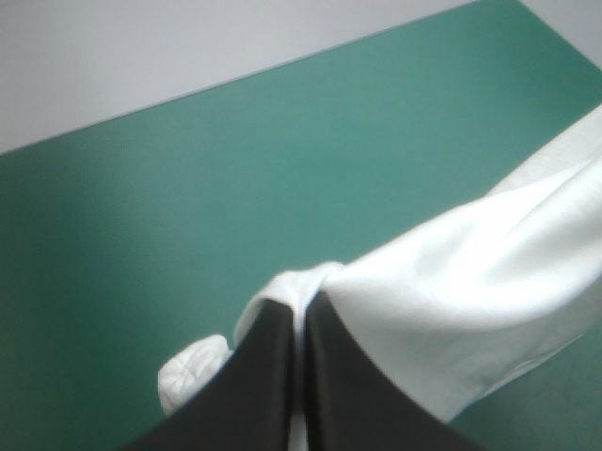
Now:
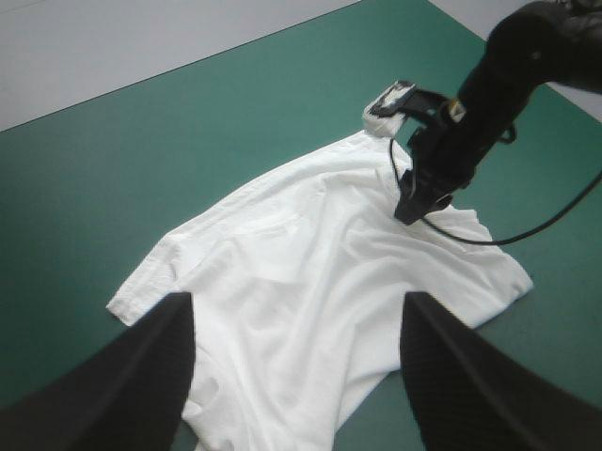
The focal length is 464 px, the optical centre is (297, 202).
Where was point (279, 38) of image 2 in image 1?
[366, 48]
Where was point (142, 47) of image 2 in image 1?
[223, 50]
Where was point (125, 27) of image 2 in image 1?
[207, 27]
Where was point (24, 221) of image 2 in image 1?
[96, 228]
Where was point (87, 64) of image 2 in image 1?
[167, 64]
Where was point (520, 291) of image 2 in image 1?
out of view
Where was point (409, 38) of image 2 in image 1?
[508, 57]
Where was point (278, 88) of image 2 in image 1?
[362, 104]
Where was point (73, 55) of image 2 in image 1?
[155, 54]
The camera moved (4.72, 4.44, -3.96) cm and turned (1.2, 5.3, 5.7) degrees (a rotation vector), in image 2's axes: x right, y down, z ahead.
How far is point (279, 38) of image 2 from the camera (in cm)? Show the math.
Same point in image 1: (366, 48)
Lens distortion: small
Corrected for the turn = (366, 48) rotated by (-1.2, -5.3, -5.7) degrees = (307, 56)
Parallax in x = 307 - 279 = 28 px
Pixels from centre = 307 - 297 = 10 px
Depth = (focal length * move right - pixels from centre * move ahead) / parallax = (464 * 4.72 - 10 * (-3.96)) / 28 = (2190.08 - (-39.6)) / 28 = 2229.68 / 28 = 79.6 cm
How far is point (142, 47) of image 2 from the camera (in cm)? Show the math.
Same point in image 1: (223, 50)
Lens distortion: small
Corrected for the turn = (223, 50) rotated by (-1.2, -5.3, -5.7) degrees = (164, 68)
Parallax in x = 164 - 142 = 22 px
Pixels from centre = 164 - 297 = -133 px
Depth = (focal length * move right - pixels from centre * move ahead) / parallax = (464 * 4.72 - (-133) * (-3.96)) / 22 = (2190.08 - 526.68) / 22 = 1663.4 / 22 = 75.6 cm
